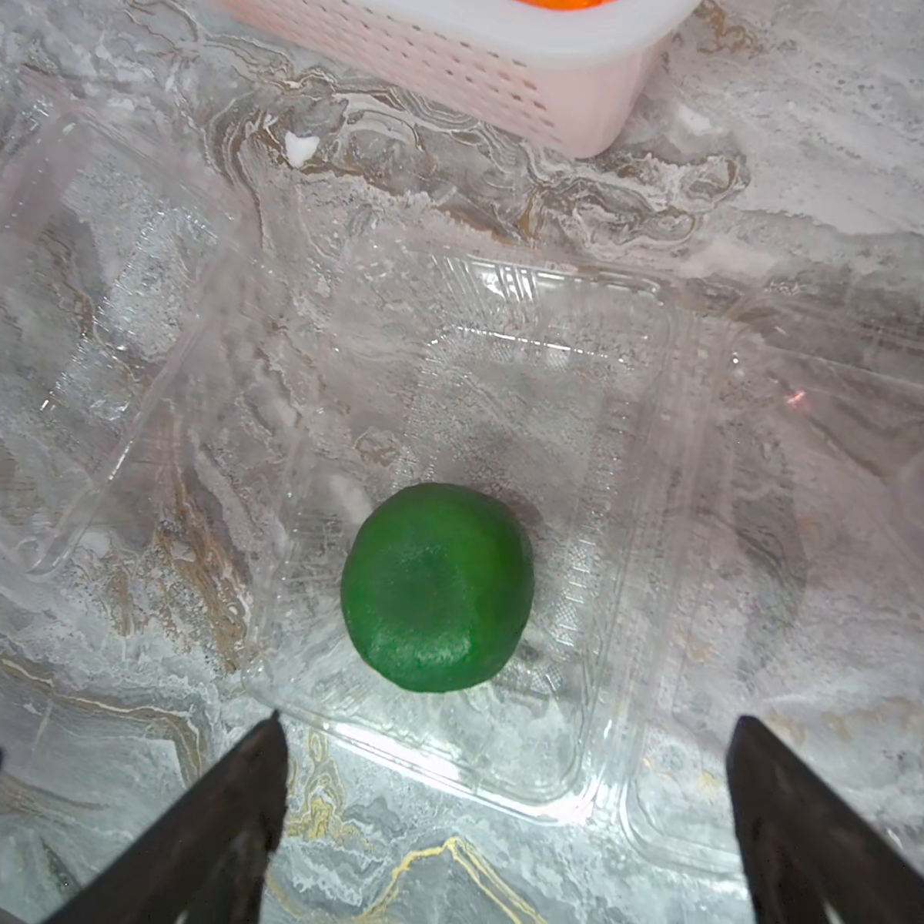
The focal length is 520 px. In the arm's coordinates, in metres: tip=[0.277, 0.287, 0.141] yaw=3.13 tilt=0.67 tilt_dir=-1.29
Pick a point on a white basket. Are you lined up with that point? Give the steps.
White basket: pixel (486, 40)
Spot straight below the gripper: (568, 639)
Error right in the picture ≈ -0.010 m
Error up in the picture ≈ 0.163 m
Picture right, in the arm's axes = (cos(yaw), sin(yaw)) = (cos(3.13), sin(3.13)) = (-1.000, 0.012)
Picture up, in the arm's axes = (-sin(yaw), cos(yaw)) = (-0.012, -1.000)
Move = error right * picture right + error up * picture up = -0.010 * (-1.000, 0.012) + 0.163 * (-0.012, -1.000) = (0.008, -0.163) m
Goal = tip + move = (0.277, 0.287) + (0.008, -0.163) = (0.285, 0.124) m
Length of the move = sqrt(0.008^2 + (-0.163)^2) = 0.163 m
Lined up (within 0.02 m)? 0.163 >= 0.02, so no
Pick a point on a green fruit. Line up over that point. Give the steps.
Green fruit: pixel (440, 569)
Spot straight below the gripper: (568, 639)
Error right in the picture ≈ -0.037 m
Error up in the picture ≈ 0.028 m
Picture right, in the arm's axes = (cos(yaw), sin(yaw)) = (cos(3.13), sin(3.13)) = (-1.000, 0.012)
Picture up, in the arm's axes = (-sin(yaw), cos(yaw)) = (-0.012, -1.000)
Move = error right * picture right + error up * picture up = -0.037 * (-1.000, 0.012) + 0.028 * (-0.012, -1.000) = (0.037, -0.028) m
Goal = tip + move = (0.277, 0.287) + (0.037, -0.028) = (0.314, 0.259) m
Length of the move = sqrt(0.037^2 + (-0.028)^2) = 0.046 m
Lined up already (within 0.02 m)? 0.046 >= 0.02, so no
